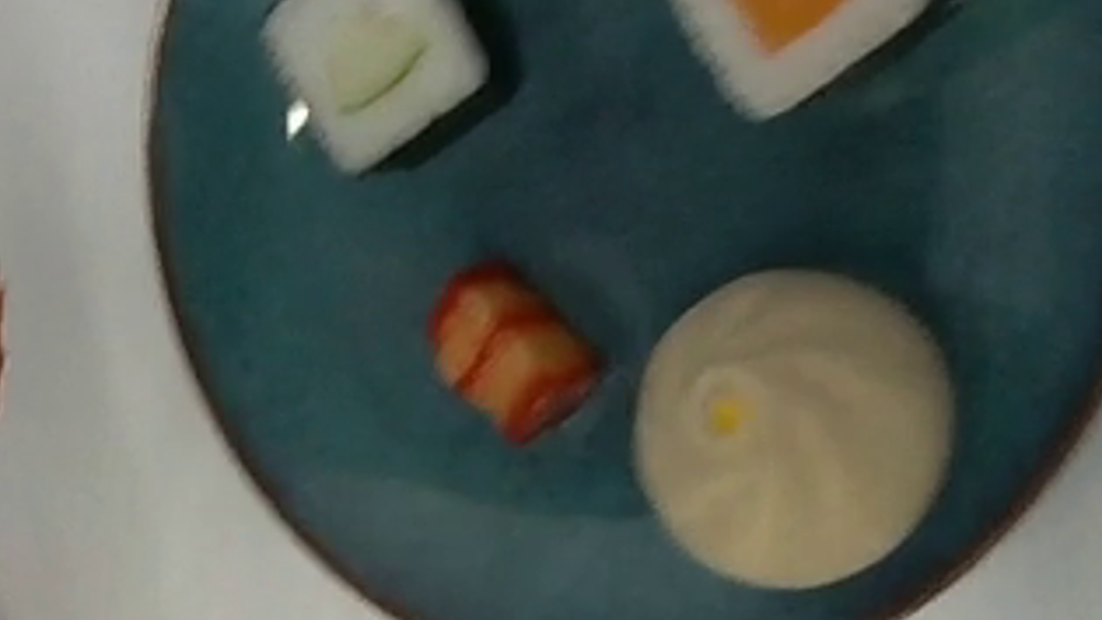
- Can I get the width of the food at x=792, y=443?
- Maybe 5.6 cm.
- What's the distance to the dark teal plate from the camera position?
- It's about 24.3 cm away.
